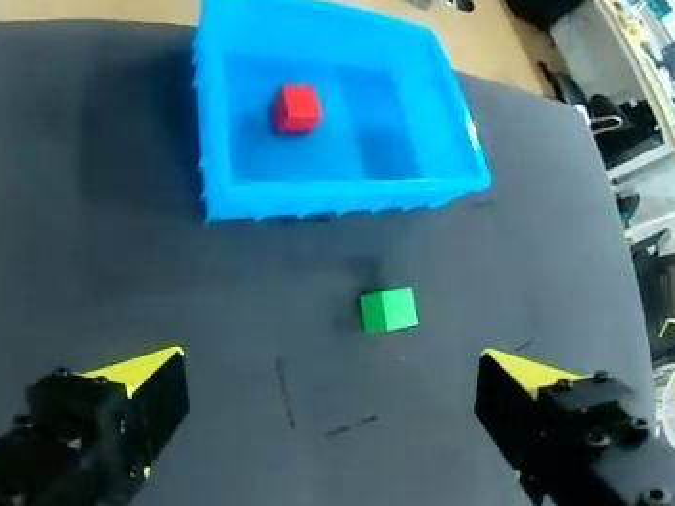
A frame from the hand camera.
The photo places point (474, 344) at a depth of 36.1cm.
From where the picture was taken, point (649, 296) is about 122.3cm away.
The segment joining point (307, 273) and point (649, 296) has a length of 155.0cm.
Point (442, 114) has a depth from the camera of 34.5cm.
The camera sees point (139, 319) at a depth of 23.4cm.
